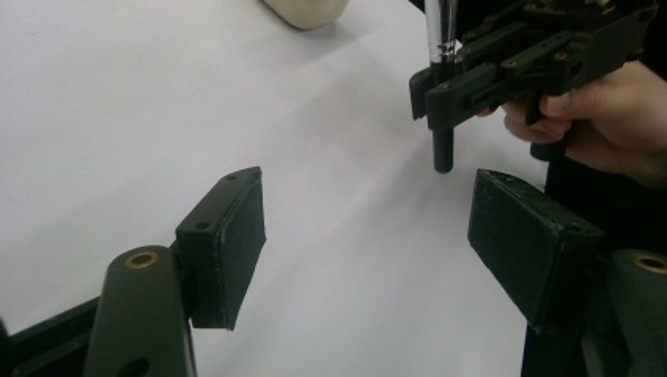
Input: From where this photo was taken, how far away is the surface at (203,307)?
[A] 7.4 cm
[B] 14.1 cm
Output: A
Input: Range to the surface at (263,124)?
[A] 24.6 cm
[B] 35.6 cm
Output: A
Input: closest to cam between the surface at (101,41) and the surface at (250,58)?
[A] the surface at (250,58)
[B] the surface at (101,41)
Output: B
Input: Please estimate how far the surface at (334,80) lies from the surface at (263,124).
[A] 3.8 cm
[B] 9.7 cm
[C] 6.1 cm
[D] 2.4 cm
Output: B
Input: Tell me the distance from the camera to the surface at (334,80).
[A] 21.0 cm
[B] 67.2 cm
[C] 30.9 cm
[D] 45.6 cm
Output: C
Input: How far off is the surface at (422,234) from whoever took this picture?
[A] 25.8 cm
[B] 12.0 cm
Output: A
